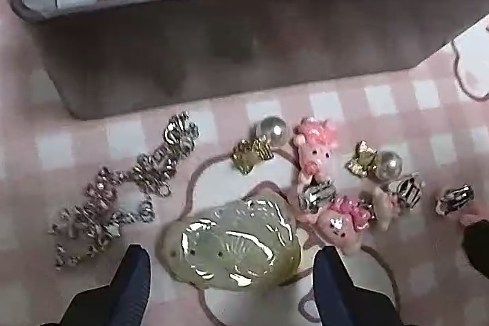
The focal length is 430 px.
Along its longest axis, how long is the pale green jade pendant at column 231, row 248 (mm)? 44 millimeters
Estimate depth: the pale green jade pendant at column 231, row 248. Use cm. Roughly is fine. 13 centimeters
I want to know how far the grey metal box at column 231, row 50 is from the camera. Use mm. 109 millimeters
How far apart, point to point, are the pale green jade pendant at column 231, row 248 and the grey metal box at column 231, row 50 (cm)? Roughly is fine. 6 centimeters
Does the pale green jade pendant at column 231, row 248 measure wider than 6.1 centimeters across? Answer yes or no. no
